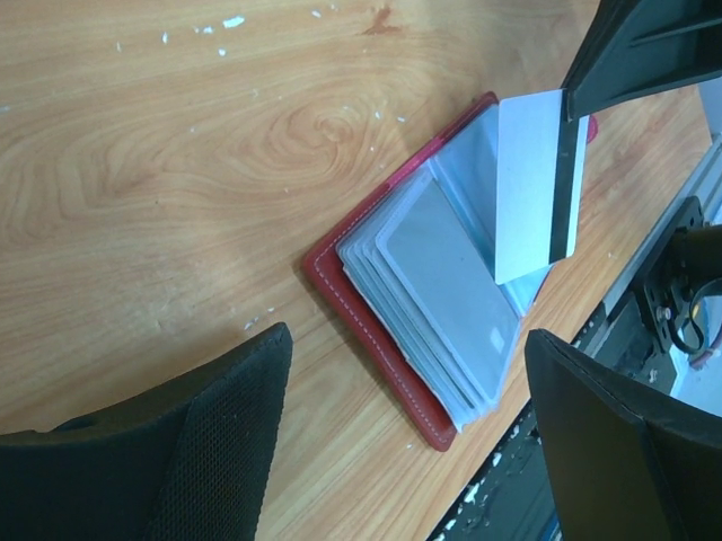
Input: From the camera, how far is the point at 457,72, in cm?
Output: roughly 25.0cm
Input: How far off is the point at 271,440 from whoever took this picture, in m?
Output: roughly 0.132m
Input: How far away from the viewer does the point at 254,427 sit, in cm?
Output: roughly 11.8cm
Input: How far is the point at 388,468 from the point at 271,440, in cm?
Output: roughly 7.7cm
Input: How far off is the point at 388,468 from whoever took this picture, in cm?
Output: roughly 19.2cm
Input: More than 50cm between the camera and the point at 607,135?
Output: no
